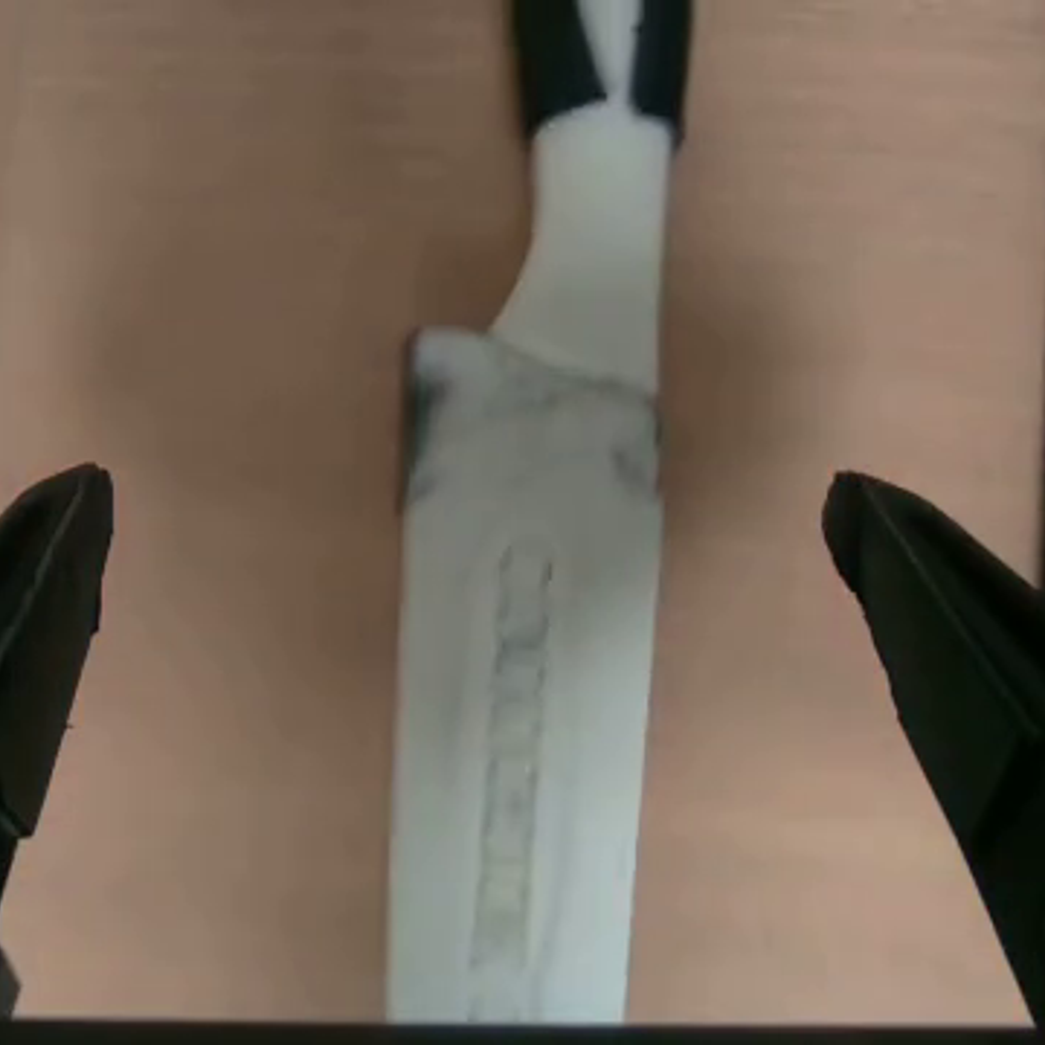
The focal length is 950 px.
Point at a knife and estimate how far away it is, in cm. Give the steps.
Pixel: (532, 608)
Endpoints: (404, 503), (662, 517)
Span in the image = √((662 − 404)² + (517 − 503)²) = 258 px
Physical span ≈ 4.6 cm
Distance = focal length × physical span ÷ span in the image = 950 × 4.6 ÷ 258 = 16.9 cm
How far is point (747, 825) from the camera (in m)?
0.173
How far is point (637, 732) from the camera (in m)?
0.163
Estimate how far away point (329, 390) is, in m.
0.179
